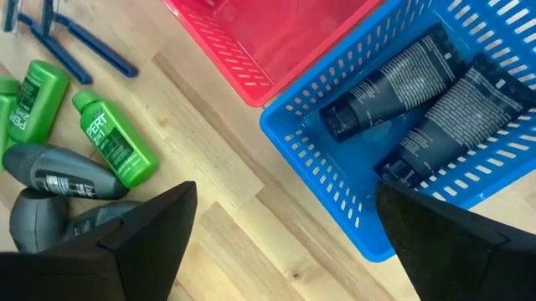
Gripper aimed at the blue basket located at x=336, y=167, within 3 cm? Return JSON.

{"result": false}

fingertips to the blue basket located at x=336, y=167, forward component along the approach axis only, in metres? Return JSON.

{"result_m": 0.098}

